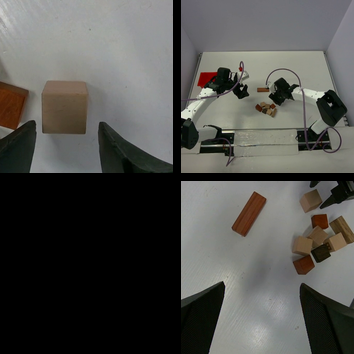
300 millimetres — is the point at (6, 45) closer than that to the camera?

yes

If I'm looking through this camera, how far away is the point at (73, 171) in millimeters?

Somewhere near 182 millimetres.

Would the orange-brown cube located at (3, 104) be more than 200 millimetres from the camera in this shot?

no

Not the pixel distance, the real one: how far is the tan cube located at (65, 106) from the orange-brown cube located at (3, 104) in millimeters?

They're about 49 millimetres apart.

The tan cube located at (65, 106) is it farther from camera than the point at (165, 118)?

no

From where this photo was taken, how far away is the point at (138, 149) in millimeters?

That's 93 millimetres.

